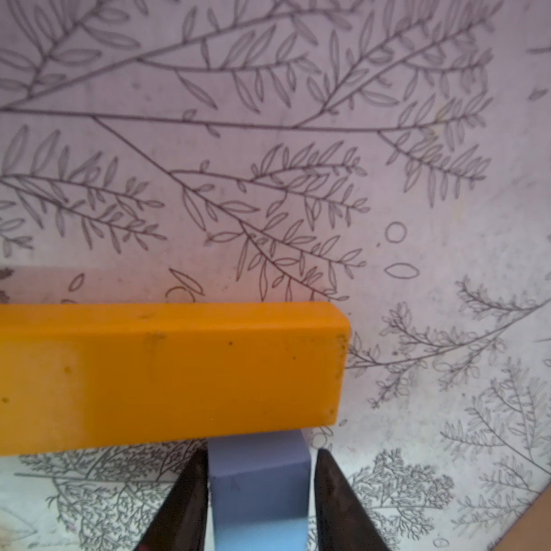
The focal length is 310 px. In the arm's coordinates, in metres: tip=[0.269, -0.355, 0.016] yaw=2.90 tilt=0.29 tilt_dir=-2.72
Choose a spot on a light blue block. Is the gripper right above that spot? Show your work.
Light blue block: pixel (258, 496)
Going straight down, the gripper lands at: (263, 460)
Gap right in the image: about -0.005 m
Gap up in the image: about 0.003 m
Image right, in the arm's axes = (cos(yaw), sin(yaw)) = (cos(2.90), sin(2.90)) = (-0.971, 0.239)
Image up, in the arm's axes = (-sin(yaw), cos(yaw)) = (-0.239, -0.971)
Move = gap right * image right + gap up * image up = -0.005 * (-0.971, 0.239) + 0.003 * (-0.239, -0.971) = (0.004, -0.004) m
New position = tip + move = (0.269, -0.355) + (0.004, -0.004) = (0.273, -0.359) m
Distance to move = sqrt(0.004^2 + (-0.004)^2) = 0.006 m
Lined up (within 0.02 m)? 0.006 < 0.02, so yes
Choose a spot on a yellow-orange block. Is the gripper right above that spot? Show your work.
Yellow-orange block: pixel (130, 376)
Going straight down, the gripper lands at: (263, 460)
Gap right in the image: about -0.032 m
Gap up in the image: about 0.038 m
Image right, in the arm's axes = (cos(yaw), sin(yaw)) = (cos(2.90), sin(2.90)) = (-0.971, 0.239)
Image up, in the arm's axes = (-sin(yaw), cos(yaw)) = (-0.239, -0.971)
Move = gap right * image right + gap up * image up = -0.032 * (-0.971, 0.239) + 0.038 * (-0.239, -0.971) = (0.022, -0.045) m
New position = tip + move = (0.269, -0.355) + (0.022, -0.045) = (0.291, -0.400) m
Distance to move = sqrt(0.022^2 + (-0.045)^2) = 0.050 m
Lined up (within 0.02 m)? 0.050 >= 0.02, so no
